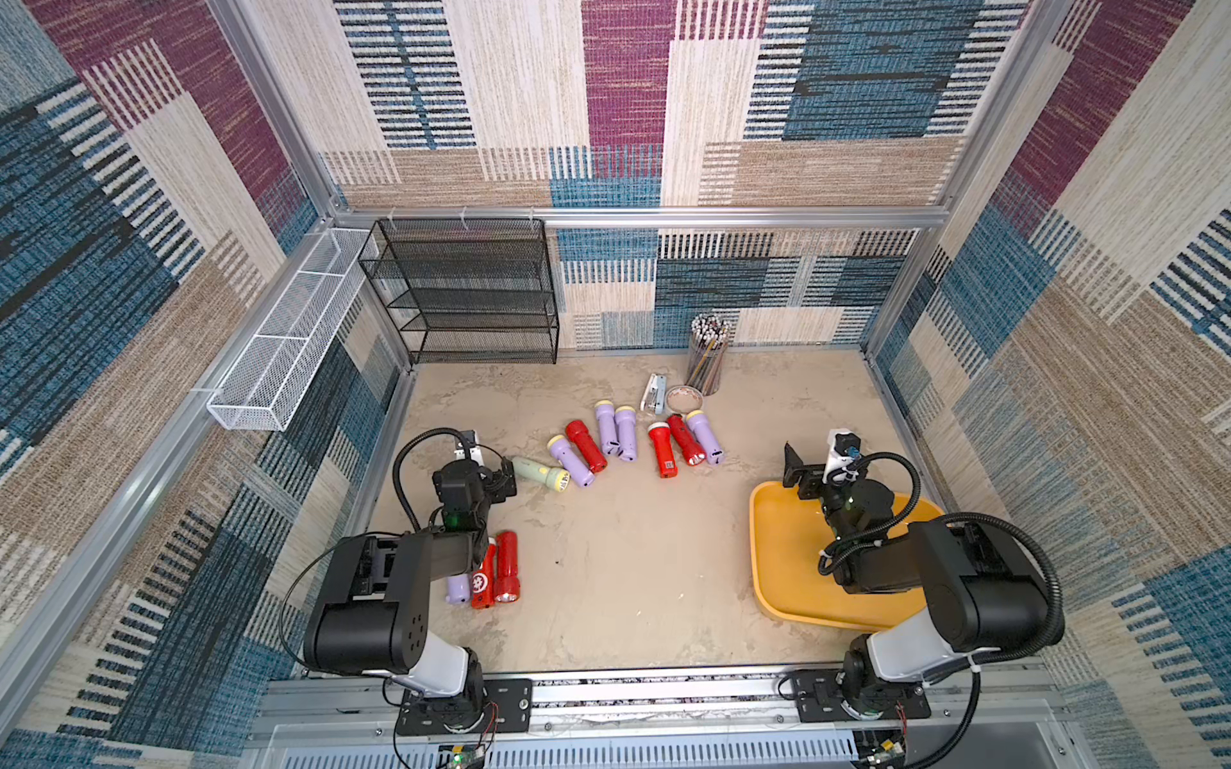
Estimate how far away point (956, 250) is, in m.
0.951
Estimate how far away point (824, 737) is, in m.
0.723
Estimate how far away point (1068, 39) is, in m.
0.706
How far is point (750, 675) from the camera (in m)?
0.785
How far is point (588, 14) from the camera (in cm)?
71.3
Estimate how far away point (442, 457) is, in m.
1.042
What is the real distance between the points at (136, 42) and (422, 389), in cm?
73.0
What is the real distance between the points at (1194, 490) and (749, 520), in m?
0.540
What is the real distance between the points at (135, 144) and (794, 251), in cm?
106.9
